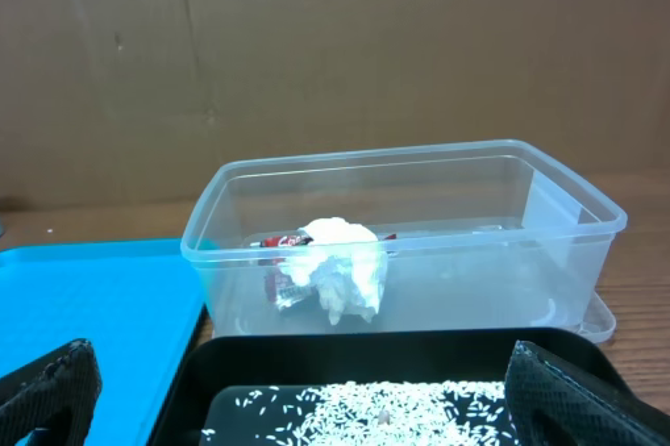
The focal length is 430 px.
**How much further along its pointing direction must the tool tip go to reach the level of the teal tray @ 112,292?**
I'd say 293 millimeters.

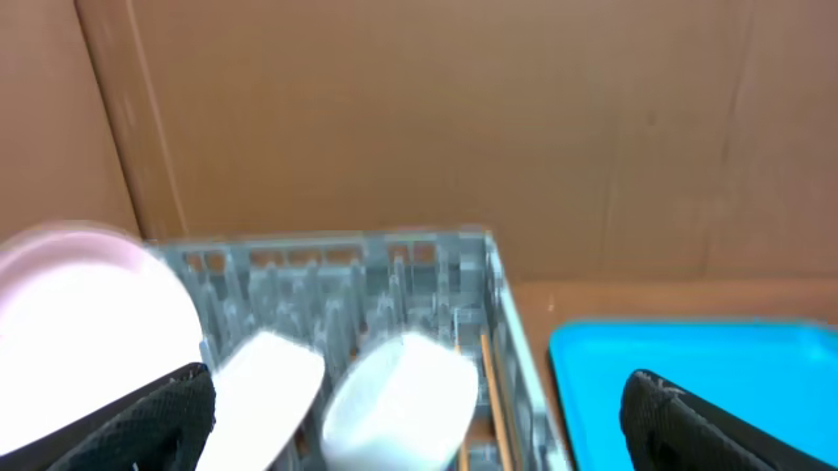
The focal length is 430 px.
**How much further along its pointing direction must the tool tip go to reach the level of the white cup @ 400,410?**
I'd say 104 millimeters.

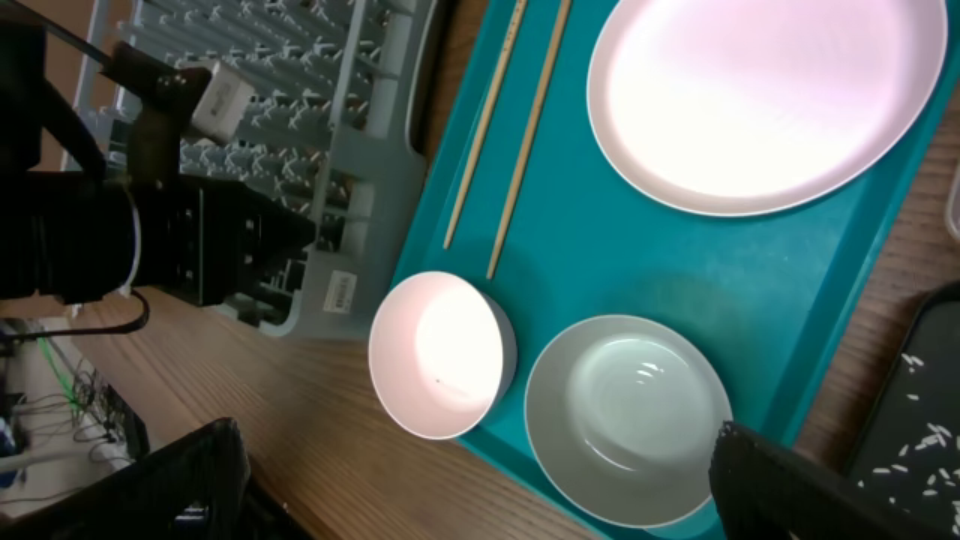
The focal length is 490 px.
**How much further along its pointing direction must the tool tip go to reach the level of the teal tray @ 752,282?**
I'd say 195 millimeters.

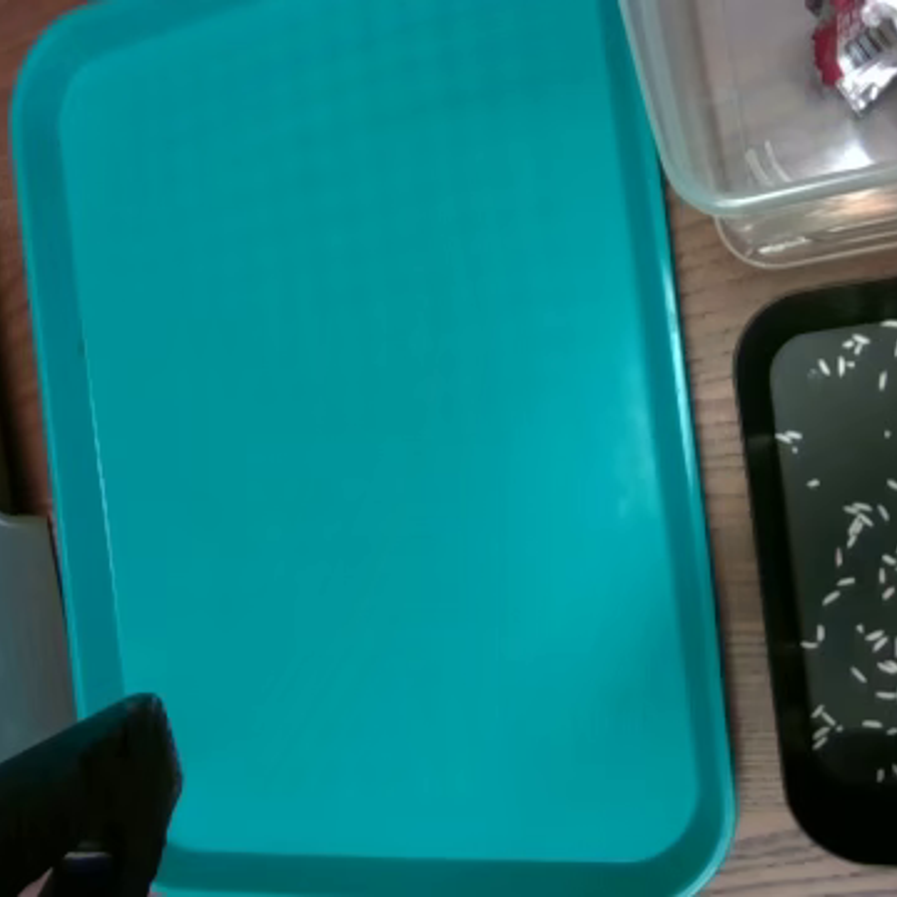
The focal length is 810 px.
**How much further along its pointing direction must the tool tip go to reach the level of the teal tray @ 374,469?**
I'd say 241 millimeters.

